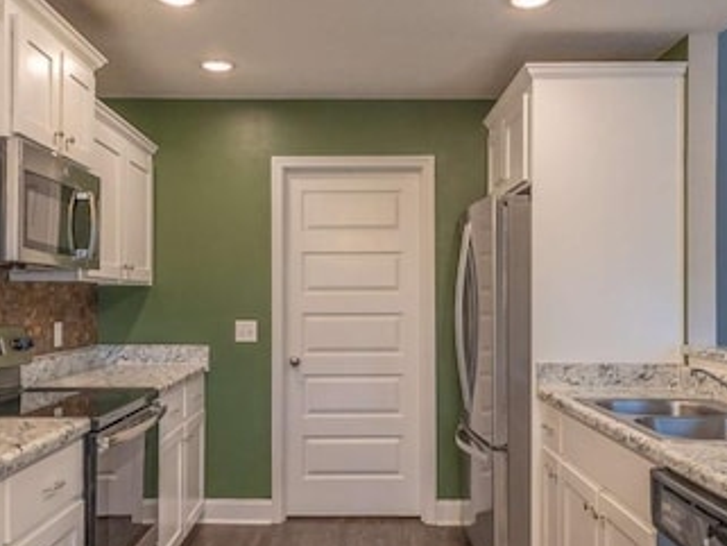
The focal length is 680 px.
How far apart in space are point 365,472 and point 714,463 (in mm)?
2660

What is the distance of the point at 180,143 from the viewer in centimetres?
404

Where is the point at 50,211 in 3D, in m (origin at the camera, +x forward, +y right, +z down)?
(2.40, -1.11, -0.21)

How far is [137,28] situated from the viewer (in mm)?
2946

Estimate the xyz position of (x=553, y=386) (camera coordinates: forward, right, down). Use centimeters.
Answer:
(302, 84, 51)

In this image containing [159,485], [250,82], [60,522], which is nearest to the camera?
[60,522]

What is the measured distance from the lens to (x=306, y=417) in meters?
4.07

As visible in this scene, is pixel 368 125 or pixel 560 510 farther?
pixel 368 125

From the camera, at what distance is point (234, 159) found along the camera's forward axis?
404 centimetres

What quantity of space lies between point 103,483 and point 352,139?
2496 mm

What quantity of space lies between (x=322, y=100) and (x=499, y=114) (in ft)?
3.48

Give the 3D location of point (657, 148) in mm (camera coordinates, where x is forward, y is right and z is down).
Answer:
(3064, 1291, -543)

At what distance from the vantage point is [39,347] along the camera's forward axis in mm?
3187

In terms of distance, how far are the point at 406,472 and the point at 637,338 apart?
1.65 metres

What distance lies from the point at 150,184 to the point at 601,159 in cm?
246

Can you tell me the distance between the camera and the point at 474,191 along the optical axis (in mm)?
4038

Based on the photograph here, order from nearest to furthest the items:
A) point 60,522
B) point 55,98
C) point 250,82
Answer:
1. point 60,522
2. point 55,98
3. point 250,82

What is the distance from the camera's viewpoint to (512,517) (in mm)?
3065

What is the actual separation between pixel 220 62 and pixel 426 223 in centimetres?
148

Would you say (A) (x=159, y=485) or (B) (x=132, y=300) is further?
(B) (x=132, y=300)

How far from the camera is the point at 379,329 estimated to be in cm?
410

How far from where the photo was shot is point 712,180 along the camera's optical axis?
3.04 m

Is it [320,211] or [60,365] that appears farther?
[320,211]
